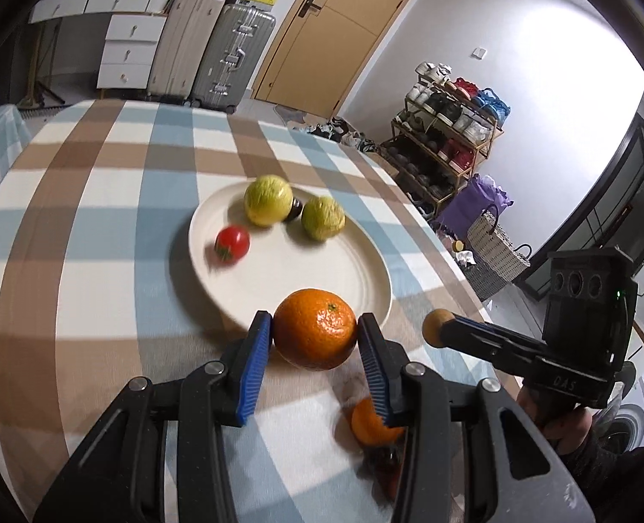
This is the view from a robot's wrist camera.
The range from the camera to the surface at 236,98 is 139.1 cm.
The photo places the surface at 353,441 at a depth of 15.9 cm.
The surface at 353,441 lies at a distance from the surface at 236,98 of about 180.2 cm.
The nearer to the camera, of the surface at 424,343 and the surface at 230,40, is the surface at 424,343.
